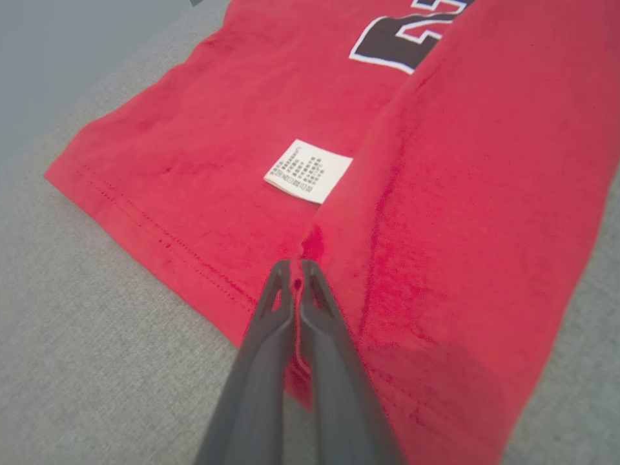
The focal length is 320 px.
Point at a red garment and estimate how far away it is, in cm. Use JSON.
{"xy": [447, 236], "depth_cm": 11.1}
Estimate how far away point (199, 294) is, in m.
0.121
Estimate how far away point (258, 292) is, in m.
0.115
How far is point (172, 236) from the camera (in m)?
0.134
